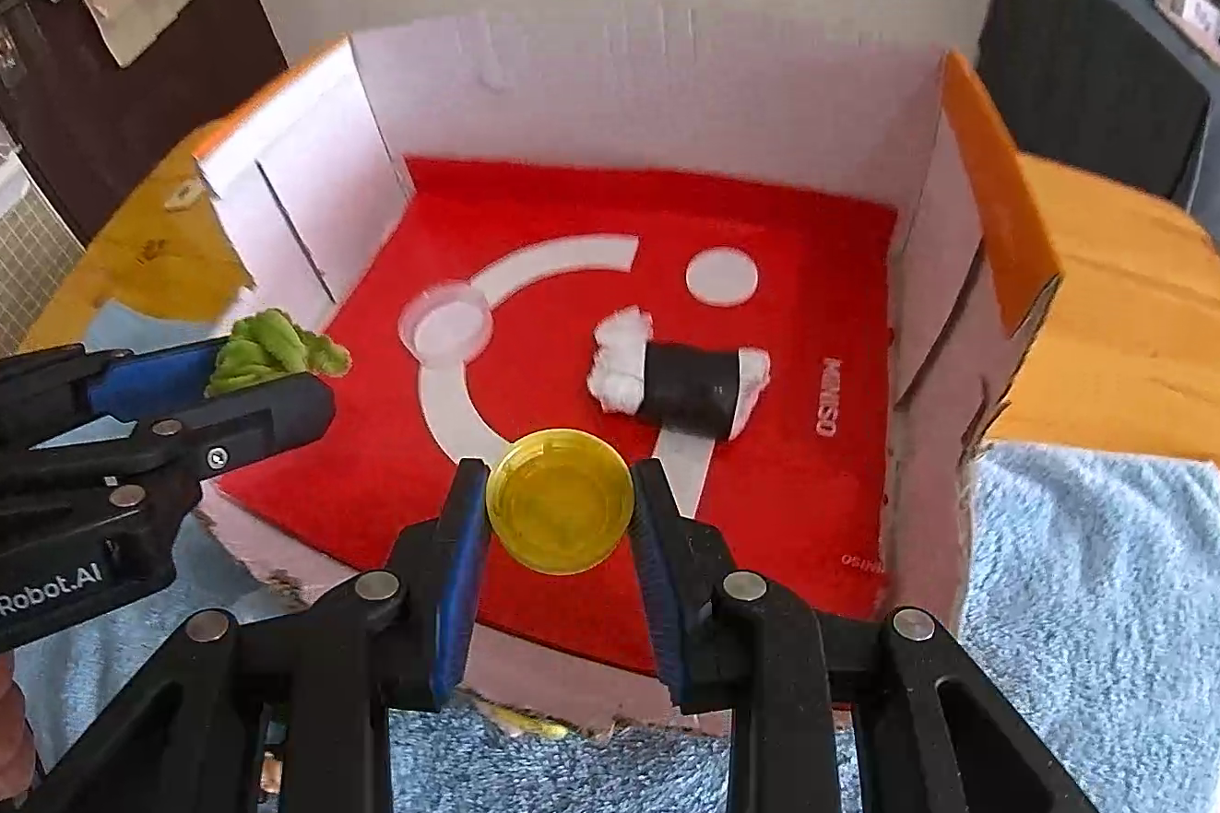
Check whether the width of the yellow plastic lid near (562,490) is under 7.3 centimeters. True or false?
true
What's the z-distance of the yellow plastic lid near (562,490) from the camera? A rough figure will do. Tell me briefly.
The range from the camera to the yellow plastic lid near (562,490) is 12 centimeters.
